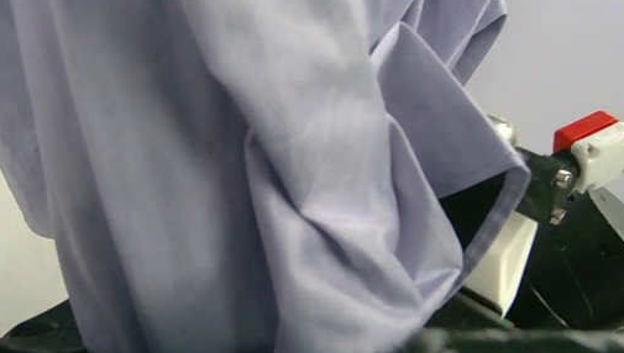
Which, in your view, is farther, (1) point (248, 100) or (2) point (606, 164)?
(2) point (606, 164)

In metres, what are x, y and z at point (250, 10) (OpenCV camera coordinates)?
(-0.007, -0.020, 0.062)

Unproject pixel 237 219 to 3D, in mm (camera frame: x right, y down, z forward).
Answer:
(-9, 5, 66)

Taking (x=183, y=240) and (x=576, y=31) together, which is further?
(x=576, y=31)

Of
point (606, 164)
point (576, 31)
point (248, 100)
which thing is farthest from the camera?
point (576, 31)

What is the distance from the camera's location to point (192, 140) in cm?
6.4

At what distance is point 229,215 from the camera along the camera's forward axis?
0.216 feet

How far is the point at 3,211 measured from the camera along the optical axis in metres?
0.557

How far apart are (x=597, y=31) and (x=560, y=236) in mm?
551

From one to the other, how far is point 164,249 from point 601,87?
0.773m

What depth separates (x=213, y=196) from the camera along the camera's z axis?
0.214ft

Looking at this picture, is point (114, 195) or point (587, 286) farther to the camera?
point (587, 286)

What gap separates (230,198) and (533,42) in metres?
0.712

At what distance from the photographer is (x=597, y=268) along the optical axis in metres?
0.230

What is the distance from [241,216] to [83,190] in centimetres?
2.0

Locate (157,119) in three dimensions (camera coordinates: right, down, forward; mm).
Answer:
(-19, -7, 64)

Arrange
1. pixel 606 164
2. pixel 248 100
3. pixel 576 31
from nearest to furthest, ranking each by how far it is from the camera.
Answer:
pixel 248 100
pixel 606 164
pixel 576 31

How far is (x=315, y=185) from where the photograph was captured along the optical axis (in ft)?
0.211

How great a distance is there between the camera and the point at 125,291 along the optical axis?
0.214ft

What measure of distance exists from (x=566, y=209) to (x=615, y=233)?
0.020 meters

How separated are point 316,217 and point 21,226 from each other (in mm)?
600

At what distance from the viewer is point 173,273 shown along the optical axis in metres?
0.064

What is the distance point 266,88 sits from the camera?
0.062m
